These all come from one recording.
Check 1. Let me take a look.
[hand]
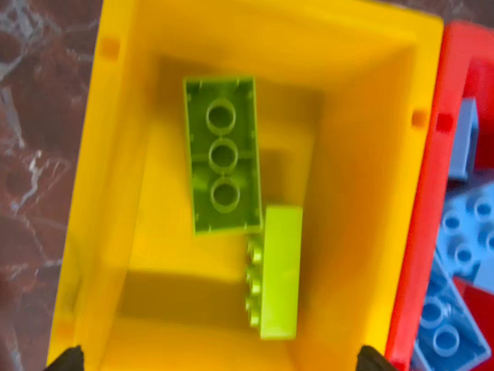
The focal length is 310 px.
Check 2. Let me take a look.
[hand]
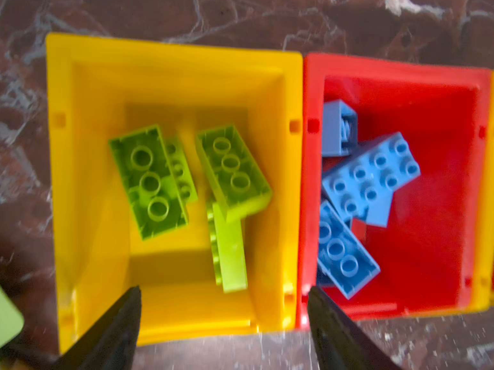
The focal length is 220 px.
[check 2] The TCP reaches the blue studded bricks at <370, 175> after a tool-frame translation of 10.6 centimetres to the right, 1.9 centimetres up and 7.6 centimetres forward.
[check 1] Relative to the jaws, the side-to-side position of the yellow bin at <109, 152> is 3.6 centimetres to the left.
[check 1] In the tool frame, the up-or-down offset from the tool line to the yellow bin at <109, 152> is 5.1 centimetres up.
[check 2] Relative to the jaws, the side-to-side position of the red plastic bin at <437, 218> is 15.2 centimetres to the right.
